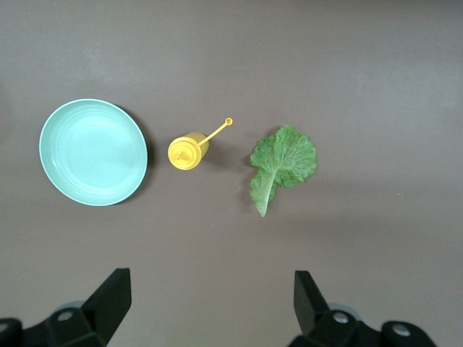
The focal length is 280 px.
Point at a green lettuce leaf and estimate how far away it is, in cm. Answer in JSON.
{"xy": [283, 157], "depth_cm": 52.1}
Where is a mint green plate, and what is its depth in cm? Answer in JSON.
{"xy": [92, 146], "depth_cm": 53.0}
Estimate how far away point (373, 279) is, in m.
0.597
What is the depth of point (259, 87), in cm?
51.4
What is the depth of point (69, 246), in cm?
57.8
